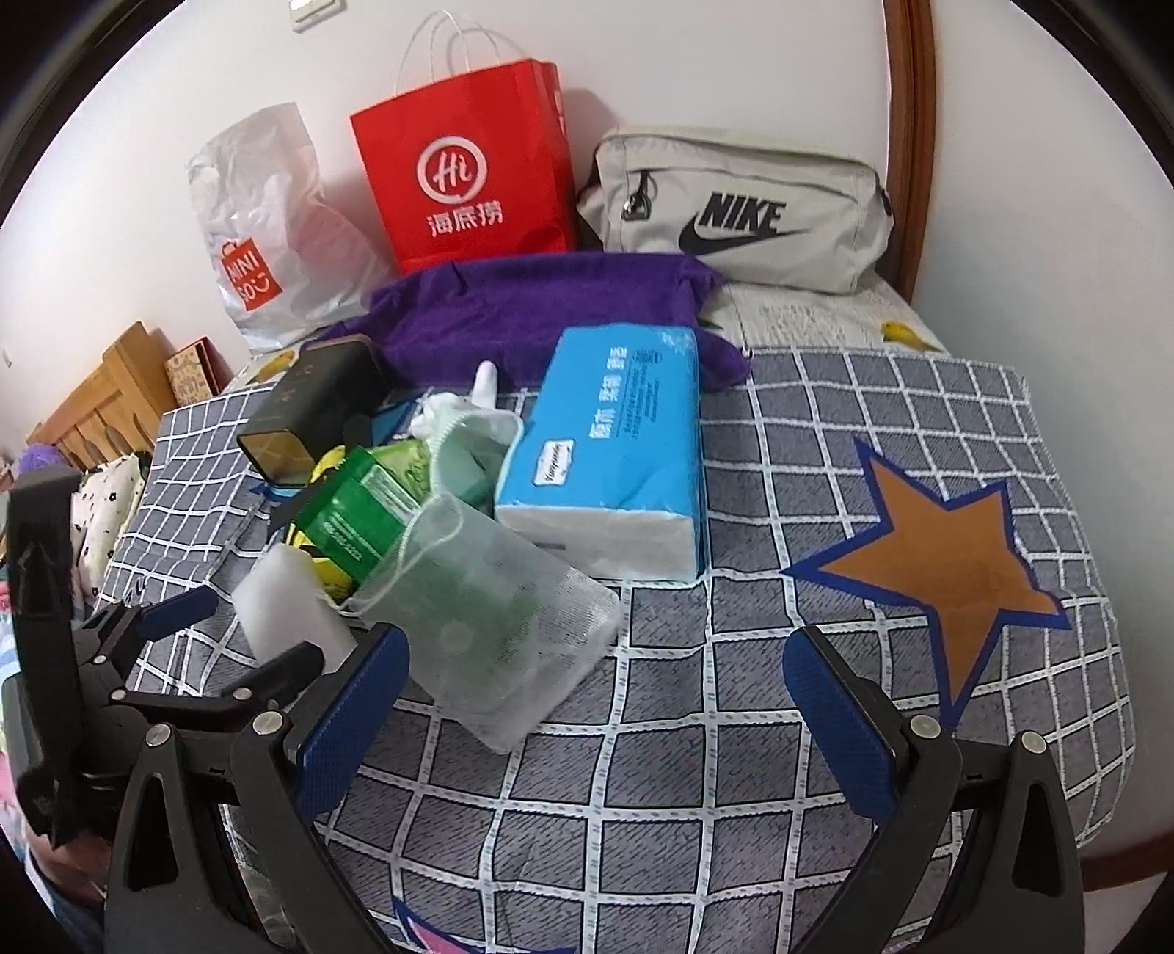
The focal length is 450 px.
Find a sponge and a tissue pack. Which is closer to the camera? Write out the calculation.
Sponge: pixel (292, 608), depth ≈ 18.0 cm
Tissue pack: pixel (618, 456), depth ≈ 20.1 cm
Depths: 18.0 < 20.1
Closer to the camera: sponge
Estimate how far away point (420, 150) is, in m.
0.371
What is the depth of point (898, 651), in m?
0.167
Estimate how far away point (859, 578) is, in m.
0.202
